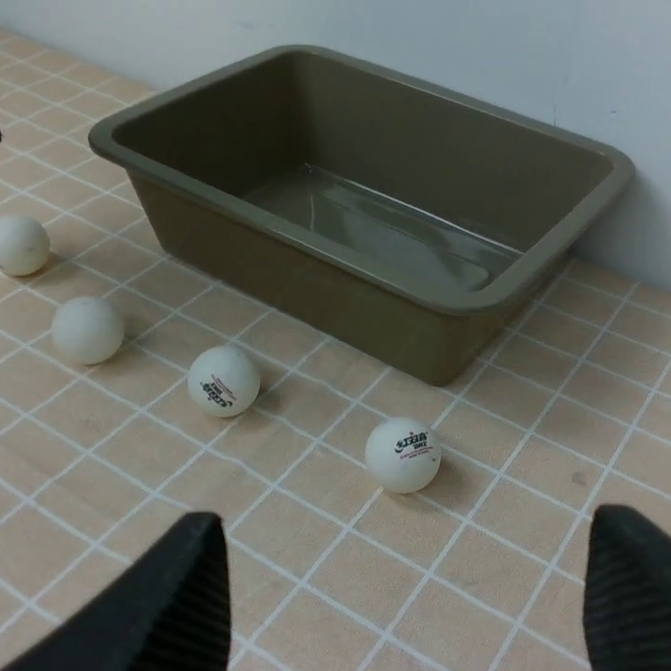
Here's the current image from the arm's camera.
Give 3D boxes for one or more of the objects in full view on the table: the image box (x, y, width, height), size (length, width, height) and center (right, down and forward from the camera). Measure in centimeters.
- white ball: [365, 418, 77, 76]; [3.9, 2.7, 3.7]; [3.5, 6.8, 43.6] cm
- white ball: [187, 346, 74, 72]; [3.5, 3.1, 3.7]; [-6.2, 3.2, 47.6] cm

